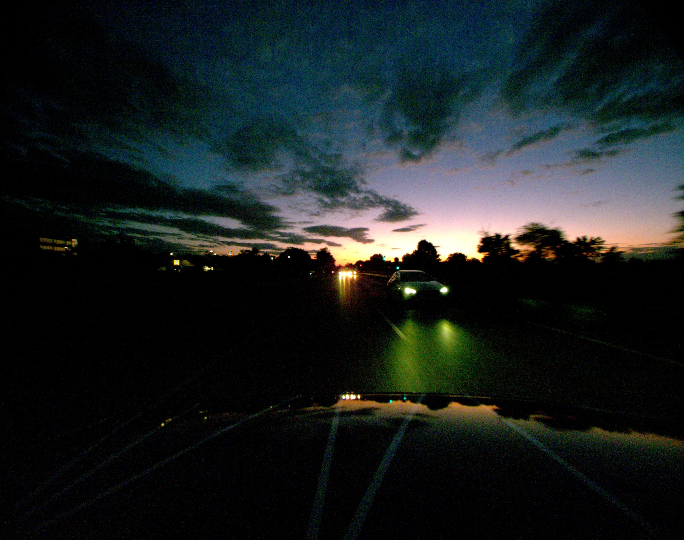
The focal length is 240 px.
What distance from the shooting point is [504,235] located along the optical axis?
1269 inches

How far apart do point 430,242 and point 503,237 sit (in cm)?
4860

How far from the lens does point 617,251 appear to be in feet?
233

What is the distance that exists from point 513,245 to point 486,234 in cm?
361

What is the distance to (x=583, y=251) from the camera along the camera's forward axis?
75.0 m

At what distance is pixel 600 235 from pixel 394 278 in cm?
9746

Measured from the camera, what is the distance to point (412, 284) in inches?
449

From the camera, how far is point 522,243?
89.6 ft

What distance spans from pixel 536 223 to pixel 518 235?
2.07m

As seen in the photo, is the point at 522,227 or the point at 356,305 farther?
the point at 522,227

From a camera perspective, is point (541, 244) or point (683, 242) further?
point (541, 244)

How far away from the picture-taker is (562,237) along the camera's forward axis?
24.4m

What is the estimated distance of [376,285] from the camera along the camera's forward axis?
913 inches

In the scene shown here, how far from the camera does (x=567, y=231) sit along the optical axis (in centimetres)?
2433

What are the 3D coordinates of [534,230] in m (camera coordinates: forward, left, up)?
(26.58, -21.13, 4.63)

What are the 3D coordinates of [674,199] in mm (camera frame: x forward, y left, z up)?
(14297, -19741, 4342)

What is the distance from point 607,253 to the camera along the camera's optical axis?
7180 centimetres

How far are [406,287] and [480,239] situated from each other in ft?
95.3

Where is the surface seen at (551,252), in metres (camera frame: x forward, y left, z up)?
(25.53, -22.16, 2.18)

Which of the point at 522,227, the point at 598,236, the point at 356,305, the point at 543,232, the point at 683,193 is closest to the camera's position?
the point at 356,305

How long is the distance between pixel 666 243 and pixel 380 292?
18725mm

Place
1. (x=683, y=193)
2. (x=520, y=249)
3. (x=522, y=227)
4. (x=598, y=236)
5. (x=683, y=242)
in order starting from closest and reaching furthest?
(x=683, y=193) → (x=683, y=242) → (x=522, y=227) → (x=520, y=249) → (x=598, y=236)

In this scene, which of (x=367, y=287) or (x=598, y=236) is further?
(x=598, y=236)
